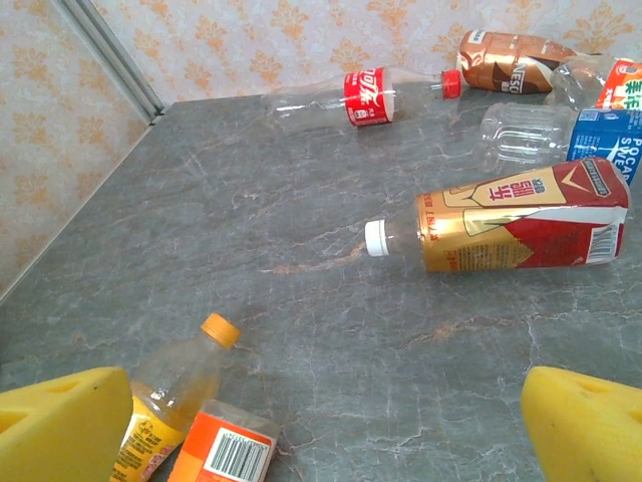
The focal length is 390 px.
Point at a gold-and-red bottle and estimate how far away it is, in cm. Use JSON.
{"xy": [512, 226], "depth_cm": 27.3}
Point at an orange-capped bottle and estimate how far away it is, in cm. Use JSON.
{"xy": [170, 396], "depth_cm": 28.4}
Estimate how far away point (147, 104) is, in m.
0.74
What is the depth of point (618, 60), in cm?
34.1
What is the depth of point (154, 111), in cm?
76.0
